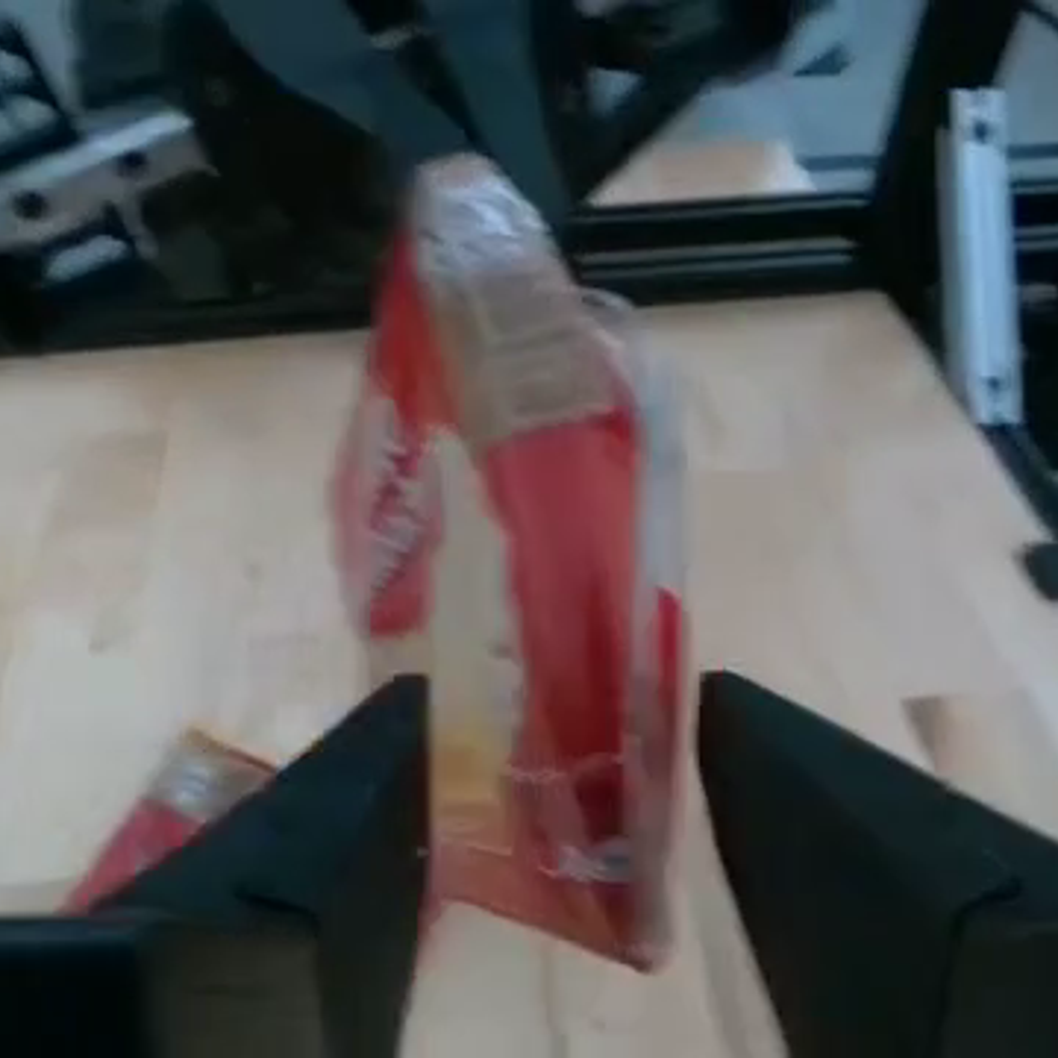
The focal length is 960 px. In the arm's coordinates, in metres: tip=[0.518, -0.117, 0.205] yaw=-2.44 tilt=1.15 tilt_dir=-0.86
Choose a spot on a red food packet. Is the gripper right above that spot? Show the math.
Red food packet: pixel (524, 559)
Going straight down, the gripper lands at: (560, 705)
Error right in the picture: about -0.003 m
Error up in the picture: about 0.015 m
Picture right, in the arm's axes = (cos(yaw), sin(yaw)) = (cos(-2.44), sin(-2.44)) = (-0.764, -0.645)
Picture up, in the arm's axes = (-sin(yaw), cos(yaw)) = (0.645, -0.764)
Move = error right * picture right + error up * picture up = -0.003 * (-0.764, -0.645) + 0.015 * (0.645, -0.764) = (0.012, -0.010) m
New position = tip + move = (0.518, -0.117) + (0.012, -0.010) = (0.530, -0.127) m
Distance to move = sqrt(0.012^2 + (-0.010)^2) = 0.016 m
Lined up (within 0.02 m)? 0.016 < 0.02, so yes
